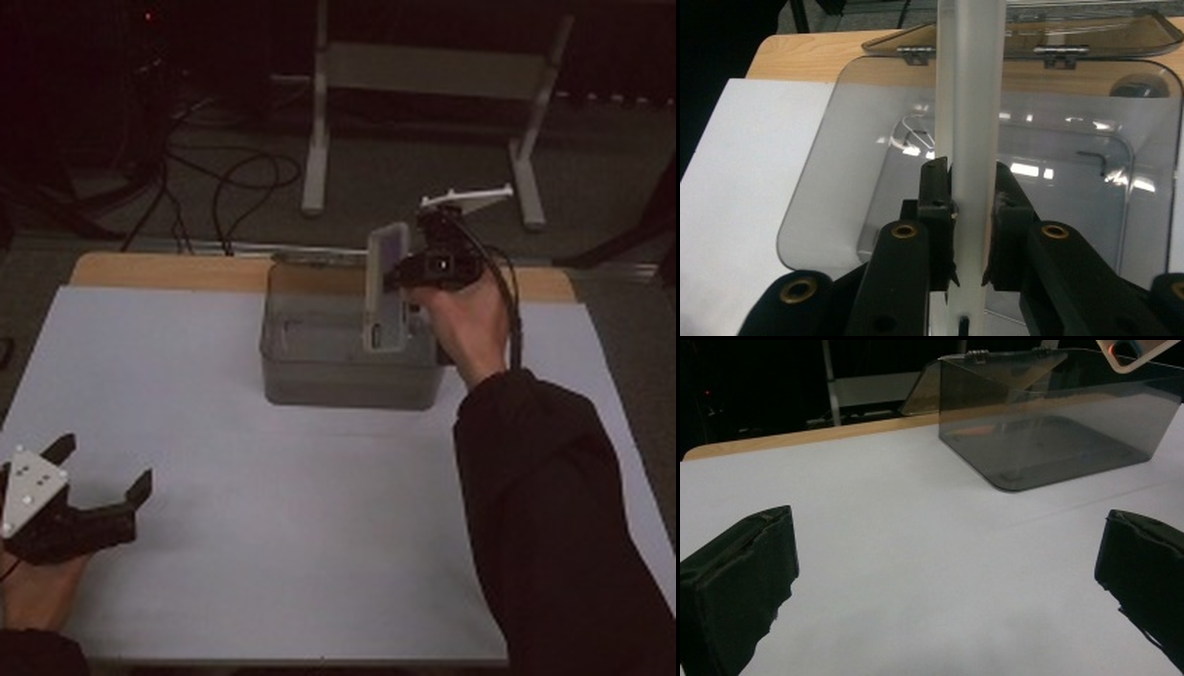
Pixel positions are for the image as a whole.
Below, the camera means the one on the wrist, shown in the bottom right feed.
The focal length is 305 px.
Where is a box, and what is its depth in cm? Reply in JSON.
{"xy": [1056, 424], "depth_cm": 27.1}
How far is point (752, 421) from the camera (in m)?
1.658
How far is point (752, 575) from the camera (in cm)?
7.0
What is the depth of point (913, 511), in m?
0.279
